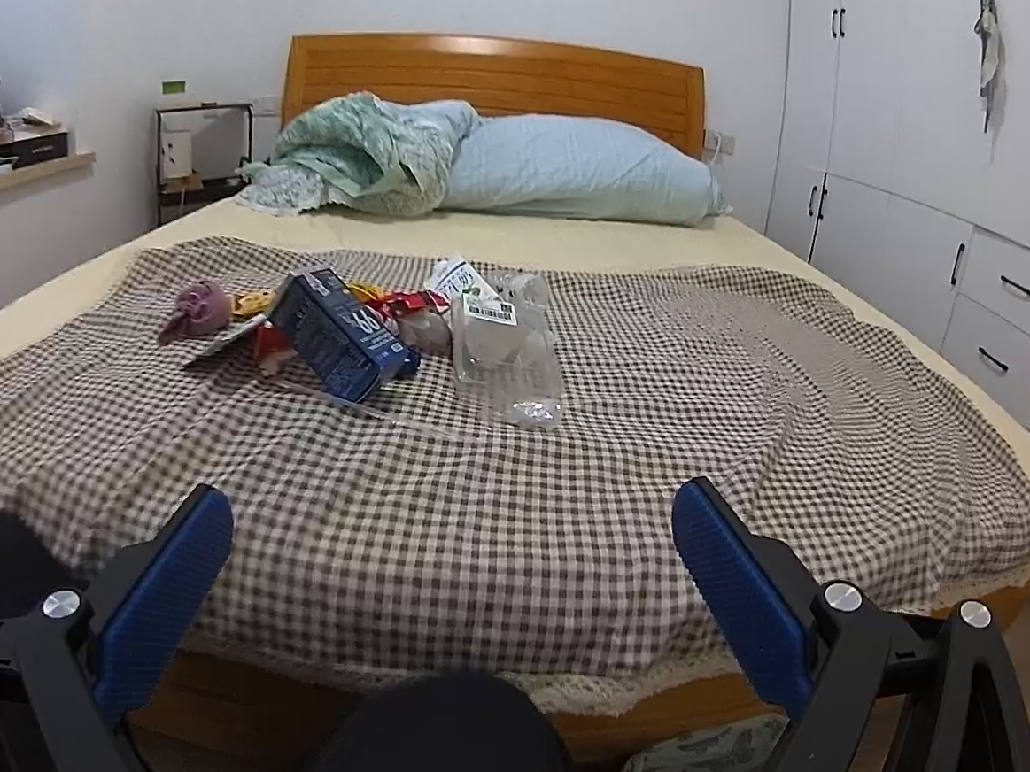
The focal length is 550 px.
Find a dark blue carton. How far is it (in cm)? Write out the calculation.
Pixel: (327, 325)
Endpoints: (286, 283), (379, 383)
Apparent size = √((379 - 286)² + (383 - 283)²) = 137 px
True size ≈ 12.9 cm
Distance = focal length × true size / apparent size = 550 × 12.9 / 137 = 51.8 cm
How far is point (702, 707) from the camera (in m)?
0.38
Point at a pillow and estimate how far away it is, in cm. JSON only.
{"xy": [524, 165], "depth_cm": 149.8}
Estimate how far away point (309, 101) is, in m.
2.04
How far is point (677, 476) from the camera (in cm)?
45.9
